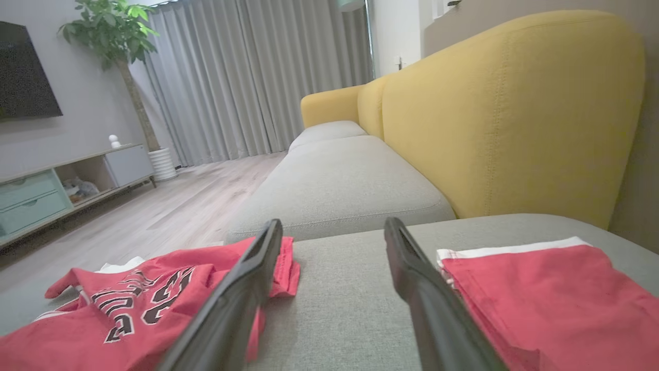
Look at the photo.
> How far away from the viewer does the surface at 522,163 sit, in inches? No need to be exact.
around 19 in
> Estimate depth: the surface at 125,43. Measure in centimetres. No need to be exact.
around 250 cm
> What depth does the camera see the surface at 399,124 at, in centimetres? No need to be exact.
around 109 cm
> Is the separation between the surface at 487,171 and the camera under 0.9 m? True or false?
true
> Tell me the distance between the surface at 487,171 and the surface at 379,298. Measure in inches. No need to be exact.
around 15 in
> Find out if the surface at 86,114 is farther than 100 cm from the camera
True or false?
true
